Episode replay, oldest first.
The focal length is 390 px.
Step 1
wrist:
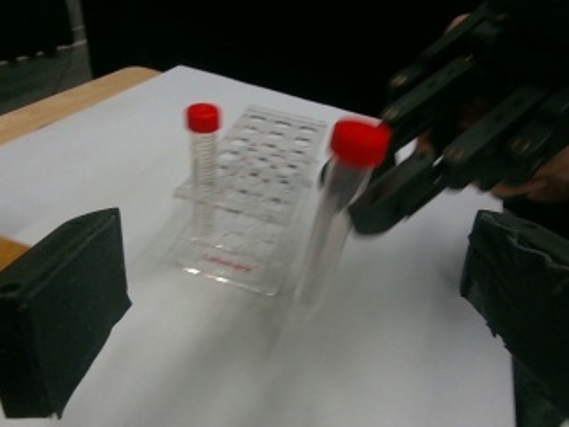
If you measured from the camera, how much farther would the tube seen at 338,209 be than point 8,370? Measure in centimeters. approximately 9.6 centimeters
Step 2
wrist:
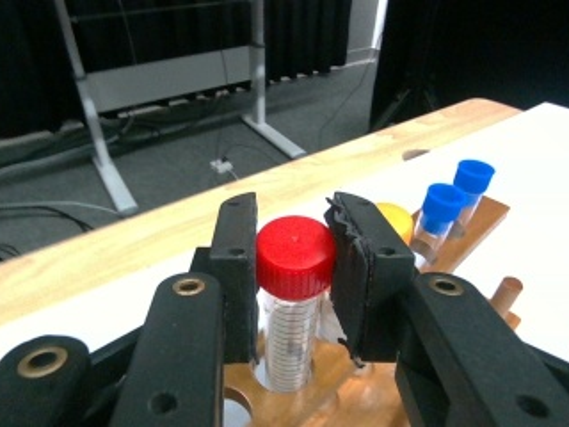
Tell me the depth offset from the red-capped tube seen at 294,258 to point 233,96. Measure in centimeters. approximately 213.3 centimeters
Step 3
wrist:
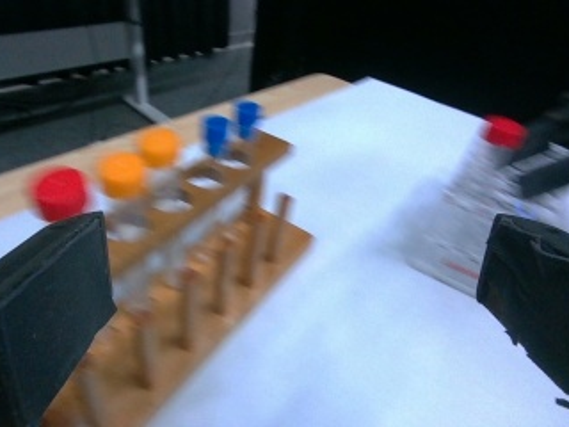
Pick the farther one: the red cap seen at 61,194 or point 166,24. point 166,24
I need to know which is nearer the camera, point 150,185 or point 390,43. point 150,185
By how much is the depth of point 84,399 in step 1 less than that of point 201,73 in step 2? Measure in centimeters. 141.5 centimeters
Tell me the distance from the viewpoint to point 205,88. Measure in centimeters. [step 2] approximately 166.8 centimeters
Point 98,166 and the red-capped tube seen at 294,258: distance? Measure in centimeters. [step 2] approximately 165.3 centimeters
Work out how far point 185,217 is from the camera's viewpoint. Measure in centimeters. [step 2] approximately 37.8 centimeters
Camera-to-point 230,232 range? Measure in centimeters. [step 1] approximately 26.0 centimeters
